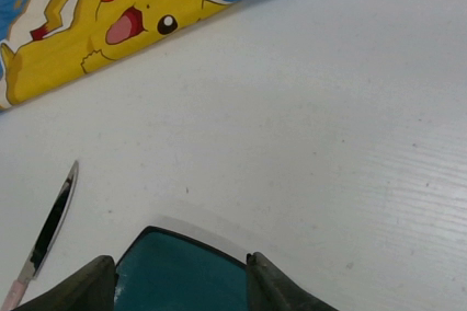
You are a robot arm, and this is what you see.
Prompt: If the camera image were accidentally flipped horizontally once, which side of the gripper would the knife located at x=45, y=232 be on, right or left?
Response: Right.

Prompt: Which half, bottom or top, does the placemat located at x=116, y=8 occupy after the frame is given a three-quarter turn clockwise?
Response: Bottom.

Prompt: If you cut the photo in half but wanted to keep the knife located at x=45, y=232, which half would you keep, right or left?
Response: Left.

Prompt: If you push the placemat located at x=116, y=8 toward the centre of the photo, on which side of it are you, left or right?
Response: Left.

